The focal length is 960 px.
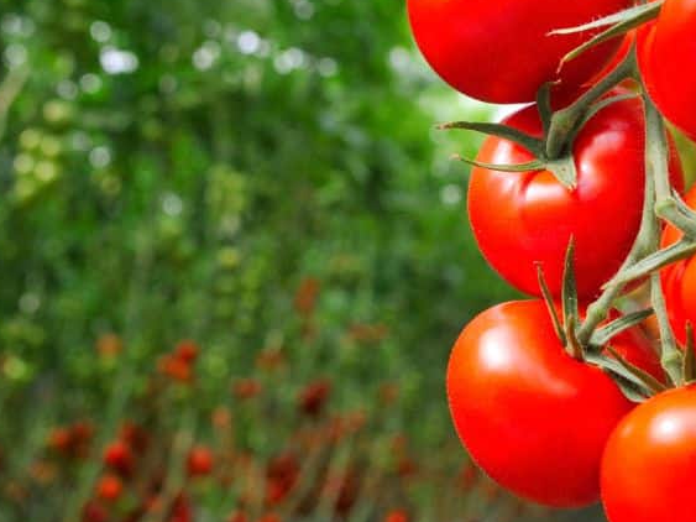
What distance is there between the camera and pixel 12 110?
187 centimetres

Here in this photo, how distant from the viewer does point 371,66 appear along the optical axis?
8.31 ft

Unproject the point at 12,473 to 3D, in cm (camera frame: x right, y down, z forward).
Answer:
(-87, 55, 261)

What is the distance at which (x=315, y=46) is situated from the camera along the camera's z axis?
92.3 inches

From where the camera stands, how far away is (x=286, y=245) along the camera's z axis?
278 centimetres

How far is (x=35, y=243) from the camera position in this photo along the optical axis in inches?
102

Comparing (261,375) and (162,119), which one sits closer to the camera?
(162,119)

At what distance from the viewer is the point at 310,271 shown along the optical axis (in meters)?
3.54

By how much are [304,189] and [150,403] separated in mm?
911

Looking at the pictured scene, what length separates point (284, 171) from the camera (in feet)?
8.44

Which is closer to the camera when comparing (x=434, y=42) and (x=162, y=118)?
(x=434, y=42)

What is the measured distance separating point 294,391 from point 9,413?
2.94 feet

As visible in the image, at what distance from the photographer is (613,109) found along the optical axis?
15.2 inches

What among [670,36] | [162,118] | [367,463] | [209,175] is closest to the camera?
[670,36]

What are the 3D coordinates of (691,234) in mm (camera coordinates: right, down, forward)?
(120, -9, 326)

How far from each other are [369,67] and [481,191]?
2.18 meters

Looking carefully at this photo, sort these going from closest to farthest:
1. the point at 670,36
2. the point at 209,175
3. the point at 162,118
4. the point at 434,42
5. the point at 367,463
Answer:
the point at 670,36, the point at 434,42, the point at 162,118, the point at 209,175, the point at 367,463

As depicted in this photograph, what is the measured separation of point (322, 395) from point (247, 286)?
0.49m

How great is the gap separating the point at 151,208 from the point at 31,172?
25cm

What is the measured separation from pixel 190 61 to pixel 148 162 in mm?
561

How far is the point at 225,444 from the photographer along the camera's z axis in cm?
289

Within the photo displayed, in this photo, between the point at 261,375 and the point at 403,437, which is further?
the point at 403,437

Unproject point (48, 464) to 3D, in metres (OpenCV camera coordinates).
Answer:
(-0.87, 0.59, 2.92)
